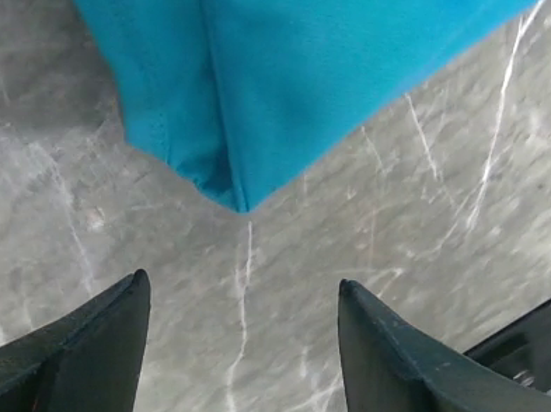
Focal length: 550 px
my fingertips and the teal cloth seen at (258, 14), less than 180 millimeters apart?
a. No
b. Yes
b.
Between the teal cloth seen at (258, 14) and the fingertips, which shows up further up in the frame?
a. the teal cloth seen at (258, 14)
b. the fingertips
a.
